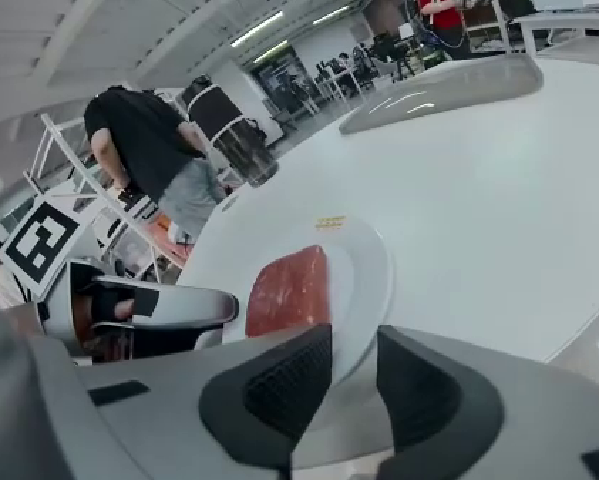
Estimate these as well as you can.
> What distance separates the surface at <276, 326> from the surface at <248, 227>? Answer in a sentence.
My estimate is 24.3 centimeters.
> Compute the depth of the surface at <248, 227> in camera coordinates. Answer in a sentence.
I'd say 35.9 centimeters.
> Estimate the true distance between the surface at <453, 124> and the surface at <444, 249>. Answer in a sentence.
My estimate is 18.5 centimeters.
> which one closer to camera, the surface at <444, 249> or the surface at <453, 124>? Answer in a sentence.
The surface at <444, 249> is nearer the lens.
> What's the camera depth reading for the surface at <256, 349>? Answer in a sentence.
That's 7.8 centimeters.
